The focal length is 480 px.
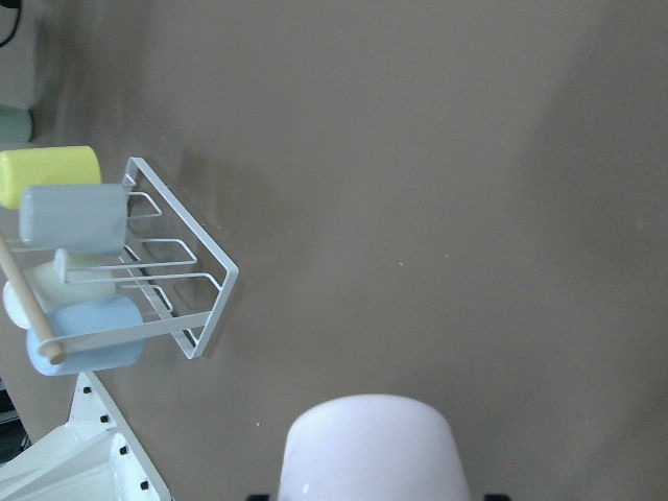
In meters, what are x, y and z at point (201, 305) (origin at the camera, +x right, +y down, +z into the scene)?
(-0.156, 0.066, 0.565)

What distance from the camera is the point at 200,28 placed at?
554mm

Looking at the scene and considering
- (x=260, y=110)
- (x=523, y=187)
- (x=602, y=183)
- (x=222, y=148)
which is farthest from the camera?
(x=222, y=148)

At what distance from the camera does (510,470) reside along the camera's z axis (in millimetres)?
335

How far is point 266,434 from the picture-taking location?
502mm

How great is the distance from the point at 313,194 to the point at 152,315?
0.314m

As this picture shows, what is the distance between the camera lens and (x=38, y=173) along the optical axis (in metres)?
0.459

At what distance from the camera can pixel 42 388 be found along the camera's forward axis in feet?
3.096

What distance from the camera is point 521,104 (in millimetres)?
320

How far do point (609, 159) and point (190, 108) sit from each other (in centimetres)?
45.5

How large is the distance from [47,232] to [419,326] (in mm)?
335

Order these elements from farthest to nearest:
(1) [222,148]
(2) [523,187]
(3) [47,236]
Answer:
(1) [222,148], (3) [47,236], (2) [523,187]

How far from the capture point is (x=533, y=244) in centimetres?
31.8

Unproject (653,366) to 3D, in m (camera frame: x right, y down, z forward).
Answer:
(0.183, 0.068, 0.277)

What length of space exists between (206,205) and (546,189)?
1.240 ft

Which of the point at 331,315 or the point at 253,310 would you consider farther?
the point at 253,310

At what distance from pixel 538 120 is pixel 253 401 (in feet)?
1.264

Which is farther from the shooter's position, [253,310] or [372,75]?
[253,310]

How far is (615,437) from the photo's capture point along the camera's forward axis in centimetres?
29.1

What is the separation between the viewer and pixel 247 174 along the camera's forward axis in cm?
50.7

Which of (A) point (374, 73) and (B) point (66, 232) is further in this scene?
(B) point (66, 232)

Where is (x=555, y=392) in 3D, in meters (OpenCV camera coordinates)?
(0.143, 0.094, 0.313)

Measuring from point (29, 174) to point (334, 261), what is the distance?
0.299 m
